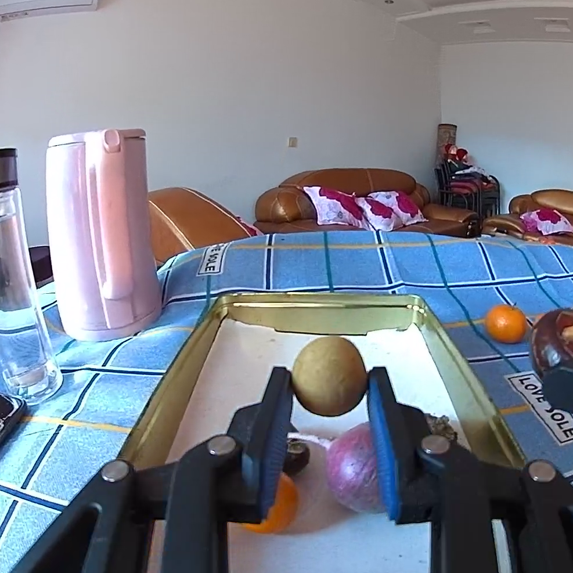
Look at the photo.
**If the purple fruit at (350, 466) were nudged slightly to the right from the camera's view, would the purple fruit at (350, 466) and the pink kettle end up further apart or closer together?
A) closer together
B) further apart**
B

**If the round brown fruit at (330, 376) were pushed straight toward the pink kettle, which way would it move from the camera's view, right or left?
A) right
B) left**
B

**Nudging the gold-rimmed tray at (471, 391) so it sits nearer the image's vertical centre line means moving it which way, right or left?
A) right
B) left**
B

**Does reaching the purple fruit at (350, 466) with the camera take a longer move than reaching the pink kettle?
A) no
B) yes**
A

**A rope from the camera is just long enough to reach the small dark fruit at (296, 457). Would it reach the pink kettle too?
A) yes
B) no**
B

